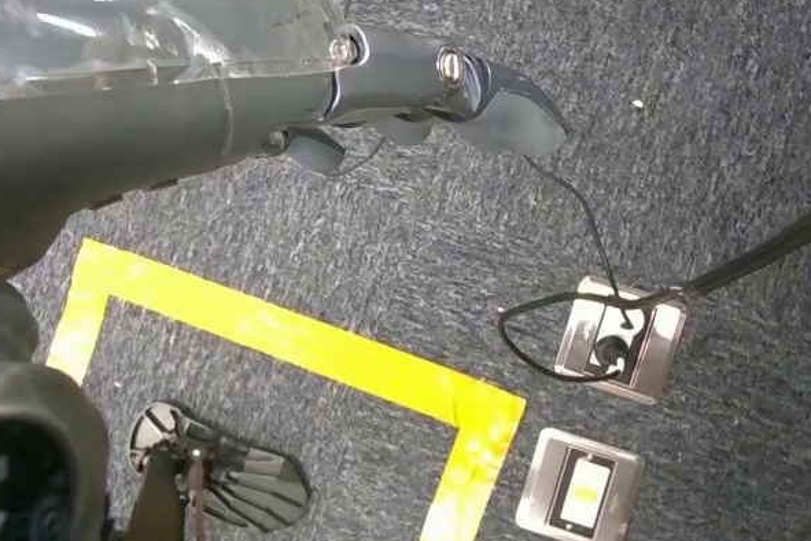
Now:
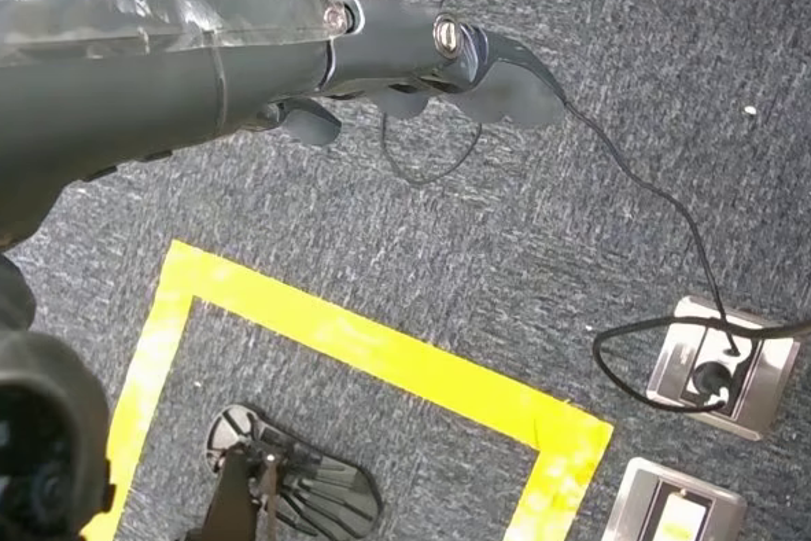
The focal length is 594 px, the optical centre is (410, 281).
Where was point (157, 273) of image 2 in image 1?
[68, 274]
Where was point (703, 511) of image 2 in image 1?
[607, 472]
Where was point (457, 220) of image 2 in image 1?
[373, 211]
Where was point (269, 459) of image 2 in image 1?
[195, 454]
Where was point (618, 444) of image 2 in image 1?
[531, 416]
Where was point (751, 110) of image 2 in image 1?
[638, 104]
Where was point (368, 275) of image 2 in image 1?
[288, 267]
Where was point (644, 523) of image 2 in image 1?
[556, 488]
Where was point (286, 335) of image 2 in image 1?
[207, 330]
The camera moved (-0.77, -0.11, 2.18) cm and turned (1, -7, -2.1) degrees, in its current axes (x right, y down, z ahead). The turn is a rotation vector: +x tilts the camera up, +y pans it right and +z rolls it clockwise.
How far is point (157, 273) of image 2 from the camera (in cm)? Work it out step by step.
Same point in image 1: (68, 274)
Lens distortion: small
Corrected for the turn = (68, 274) rotated by (-1, 7, 2.1) degrees = (159, 274)
Parallax in x = 159 - 157 = 2 px, too small to triangulate
Depth by eye ≈ 73.2 cm
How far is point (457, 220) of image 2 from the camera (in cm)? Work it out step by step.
Same point in image 1: (373, 211)
Lens distortion: small
Corrected for the turn = (373, 211) rotated by (-1, 7, 2.1) degrees = (448, 222)
Parallax in x = 448 - 457 = -9 px, too small to triangulate
Depth by eye ≈ 62.8 cm
